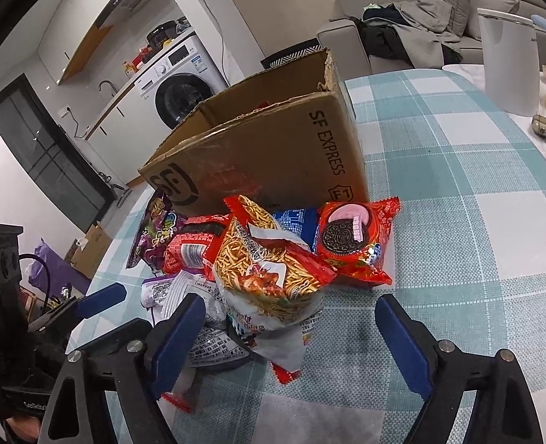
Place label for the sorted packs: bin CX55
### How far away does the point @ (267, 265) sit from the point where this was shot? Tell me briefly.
Roughly 11.5 cm.

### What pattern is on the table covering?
It has a check pattern of blue-green and pale squares.

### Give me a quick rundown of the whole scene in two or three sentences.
A black gripper is reaching toward a pile of shiny snack packs on a table with a checked cover. An open cardboard box sits right behind the pile. The room is tilted in view, with a front-loading washing machine at the upper left and a sofa at the top.

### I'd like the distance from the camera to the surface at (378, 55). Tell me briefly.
92.4 cm or so.

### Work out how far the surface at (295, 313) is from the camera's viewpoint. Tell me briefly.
About 10.7 cm from the camera.

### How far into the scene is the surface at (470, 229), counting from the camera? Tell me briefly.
Somewhere near 14.0 cm.

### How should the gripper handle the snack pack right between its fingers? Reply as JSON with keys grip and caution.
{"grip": "close slowly on both sides with light force", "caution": "the wrapper is thin and the contents may crush, so don't squeeze hard"}

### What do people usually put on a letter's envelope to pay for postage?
A stamp

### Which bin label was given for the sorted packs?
Bin CX55

